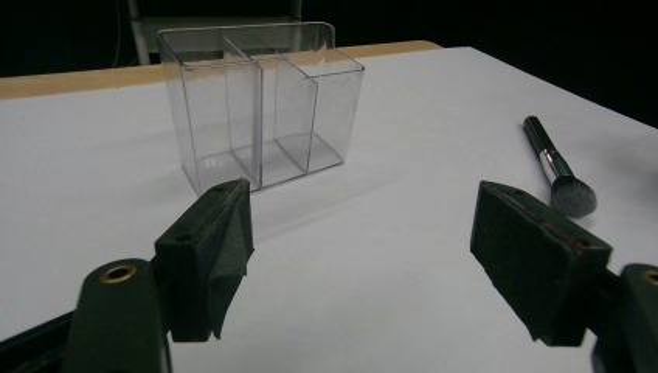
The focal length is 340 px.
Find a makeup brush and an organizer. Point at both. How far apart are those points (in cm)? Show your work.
Makeup brush: at (571, 193), depth: about 27.9 cm
Organizer: at (264, 81), depth: about 20.1 cm
Offset across the image: about 25.0 cm
Depth offset = 27.9 - 20.1 = 7.8 cm
Distance = sqrt(offset across the image^2 + depth offset^2) = sqrt(25.0^2 + 7.8^2) = 26.2 cm
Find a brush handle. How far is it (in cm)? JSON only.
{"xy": [556, 167], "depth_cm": 30.9}
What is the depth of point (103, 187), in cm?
23.8
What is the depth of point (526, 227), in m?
0.076
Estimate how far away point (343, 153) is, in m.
0.290
